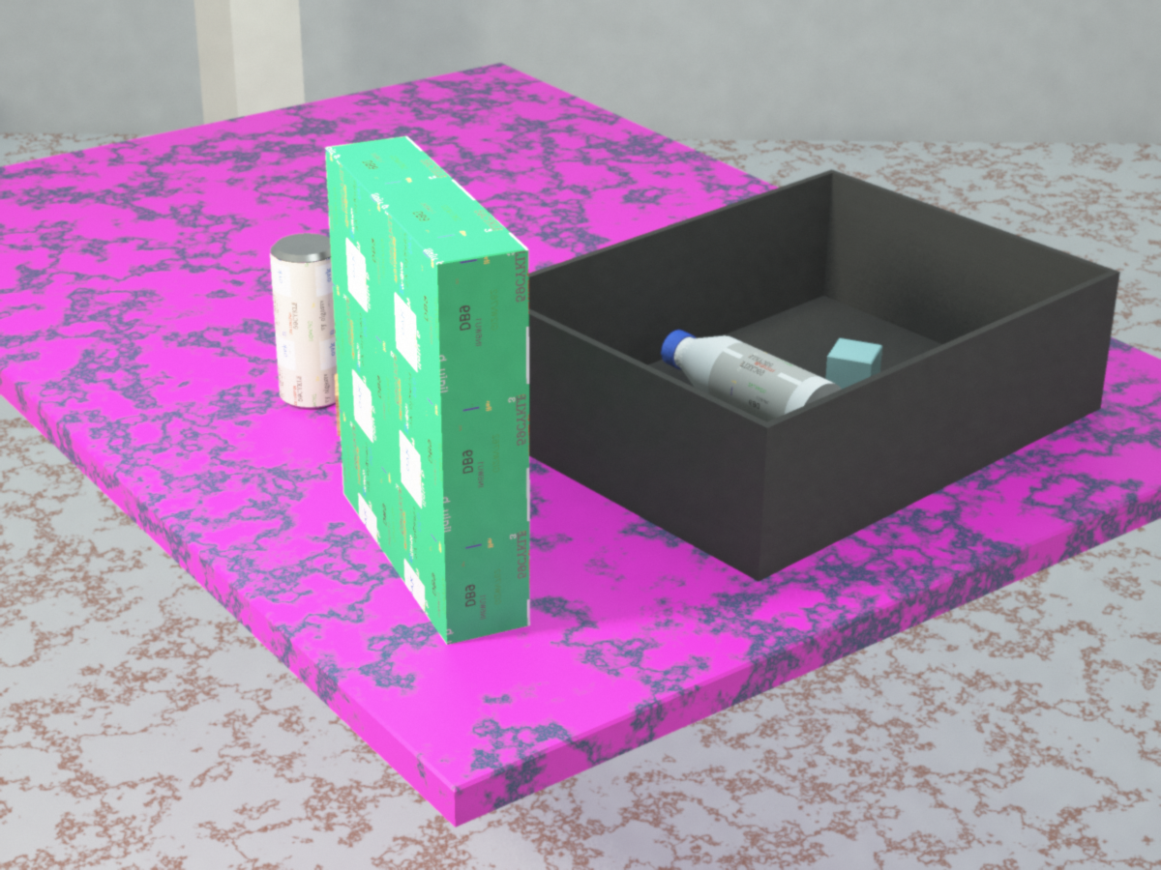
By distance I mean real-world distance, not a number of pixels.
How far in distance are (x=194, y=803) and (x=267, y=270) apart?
2.493ft

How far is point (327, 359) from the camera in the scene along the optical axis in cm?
161.6

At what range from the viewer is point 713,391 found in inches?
63.69

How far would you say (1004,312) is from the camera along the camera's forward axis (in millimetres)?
1686

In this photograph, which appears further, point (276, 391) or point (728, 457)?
point (276, 391)

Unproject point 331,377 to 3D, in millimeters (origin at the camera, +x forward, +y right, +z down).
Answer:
(1626, -198, -46)

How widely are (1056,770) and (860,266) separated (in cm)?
89.4

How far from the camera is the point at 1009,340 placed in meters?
1.521

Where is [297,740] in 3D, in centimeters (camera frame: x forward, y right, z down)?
(246.2, -34.1, 36.9)

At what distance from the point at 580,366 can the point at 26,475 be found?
1.761m

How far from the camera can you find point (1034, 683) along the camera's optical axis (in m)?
2.582

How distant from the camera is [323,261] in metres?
1.578

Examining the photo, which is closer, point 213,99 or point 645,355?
point 645,355

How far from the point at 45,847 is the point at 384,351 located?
45.93 inches

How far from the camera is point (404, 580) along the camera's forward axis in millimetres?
1404

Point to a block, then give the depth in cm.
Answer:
(852, 362), 163.7 cm

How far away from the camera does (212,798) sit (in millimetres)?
2362

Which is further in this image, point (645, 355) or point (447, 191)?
point (645, 355)

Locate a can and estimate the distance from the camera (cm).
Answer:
(305, 320), 159.5 cm
